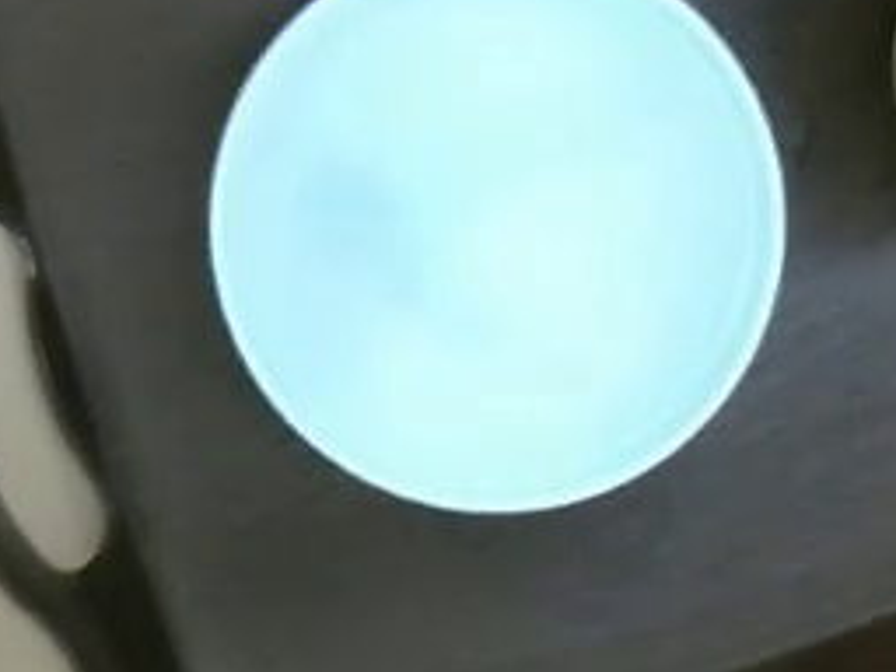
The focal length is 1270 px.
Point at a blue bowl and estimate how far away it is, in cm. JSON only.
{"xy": [502, 187], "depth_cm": 28.0}
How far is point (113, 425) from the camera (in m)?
0.29
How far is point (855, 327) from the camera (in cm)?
33.0
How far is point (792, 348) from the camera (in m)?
0.33
